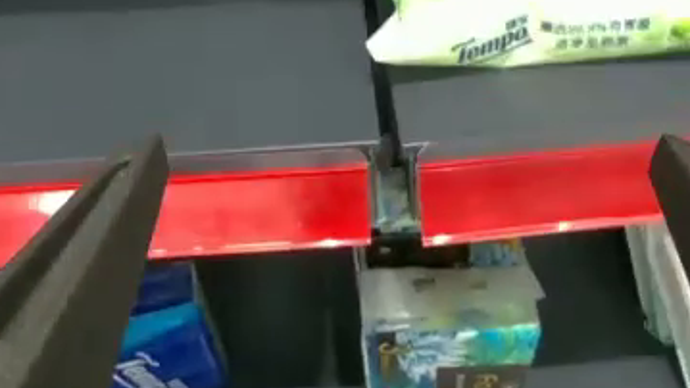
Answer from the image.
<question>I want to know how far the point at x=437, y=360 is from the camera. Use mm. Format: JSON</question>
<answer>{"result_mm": 480}</answer>
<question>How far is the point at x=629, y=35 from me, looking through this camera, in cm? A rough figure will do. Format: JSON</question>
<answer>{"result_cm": 30}</answer>
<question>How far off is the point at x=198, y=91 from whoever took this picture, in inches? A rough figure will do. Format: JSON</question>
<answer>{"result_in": 12}</answer>
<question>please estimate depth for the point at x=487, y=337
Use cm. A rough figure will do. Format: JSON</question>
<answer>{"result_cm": 46}</answer>
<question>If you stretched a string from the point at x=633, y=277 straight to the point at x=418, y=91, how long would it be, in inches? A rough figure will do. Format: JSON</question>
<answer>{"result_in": 19}</answer>
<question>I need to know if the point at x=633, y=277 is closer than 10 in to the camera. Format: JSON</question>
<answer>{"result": false}</answer>
